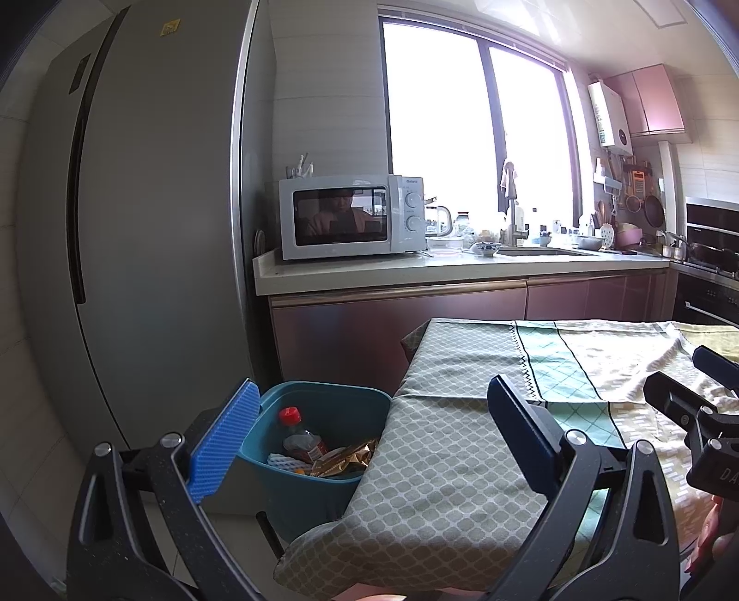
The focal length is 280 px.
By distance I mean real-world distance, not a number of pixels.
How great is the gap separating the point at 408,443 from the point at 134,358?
0.667 metres

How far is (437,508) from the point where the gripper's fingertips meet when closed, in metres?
0.126

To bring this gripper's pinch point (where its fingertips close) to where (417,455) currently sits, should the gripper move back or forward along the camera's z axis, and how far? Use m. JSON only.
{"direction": "forward", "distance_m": 0.085}

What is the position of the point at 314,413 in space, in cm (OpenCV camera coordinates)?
(-9.3, 18.4, 42.4)

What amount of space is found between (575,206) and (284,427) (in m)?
2.129

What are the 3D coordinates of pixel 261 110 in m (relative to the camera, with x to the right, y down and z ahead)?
(-0.359, -0.609, 0.723)

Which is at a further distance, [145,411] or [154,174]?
[145,411]

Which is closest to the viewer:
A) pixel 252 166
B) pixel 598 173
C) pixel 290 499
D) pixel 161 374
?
pixel 290 499

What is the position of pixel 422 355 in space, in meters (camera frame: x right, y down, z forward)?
(0.071, 0.081, 0.397)

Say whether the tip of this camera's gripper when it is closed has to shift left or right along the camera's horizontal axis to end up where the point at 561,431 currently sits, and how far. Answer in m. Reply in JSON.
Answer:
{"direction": "right", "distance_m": 0.059}

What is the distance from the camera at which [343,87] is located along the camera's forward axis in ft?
3.340

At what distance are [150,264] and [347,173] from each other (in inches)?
34.66

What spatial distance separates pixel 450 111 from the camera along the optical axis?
1.252 m

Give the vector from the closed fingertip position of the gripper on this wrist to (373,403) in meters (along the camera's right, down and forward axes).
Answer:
(0.002, 0.121, 0.272)

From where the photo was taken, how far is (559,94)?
133.4 cm

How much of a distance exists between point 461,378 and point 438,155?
1294 mm

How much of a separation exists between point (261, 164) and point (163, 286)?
51.1cm

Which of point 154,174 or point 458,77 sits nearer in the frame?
point 154,174

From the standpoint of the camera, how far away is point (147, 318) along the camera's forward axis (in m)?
0.488

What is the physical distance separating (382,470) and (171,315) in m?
0.544

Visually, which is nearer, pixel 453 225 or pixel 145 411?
pixel 145 411

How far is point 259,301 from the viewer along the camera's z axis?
65.8 cm

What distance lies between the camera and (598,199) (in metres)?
1.399

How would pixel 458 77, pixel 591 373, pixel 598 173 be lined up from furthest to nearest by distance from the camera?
1. pixel 598 173
2. pixel 458 77
3. pixel 591 373

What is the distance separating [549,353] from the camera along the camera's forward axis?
36.8cm

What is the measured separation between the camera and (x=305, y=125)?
1031 millimetres

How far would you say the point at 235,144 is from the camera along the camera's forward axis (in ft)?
1.589
